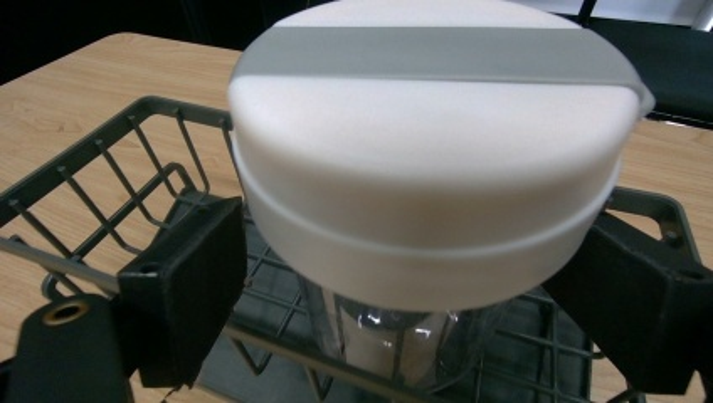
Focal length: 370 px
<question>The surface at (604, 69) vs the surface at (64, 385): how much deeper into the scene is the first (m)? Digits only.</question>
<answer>0.021</answer>
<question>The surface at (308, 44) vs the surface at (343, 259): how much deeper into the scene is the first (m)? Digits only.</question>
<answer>0.023</answer>
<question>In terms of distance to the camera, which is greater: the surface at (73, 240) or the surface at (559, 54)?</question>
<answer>surface at (73, 240)</answer>
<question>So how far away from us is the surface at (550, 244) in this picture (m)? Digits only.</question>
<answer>0.061</answer>
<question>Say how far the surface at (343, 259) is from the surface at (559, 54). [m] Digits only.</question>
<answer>0.058</answer>
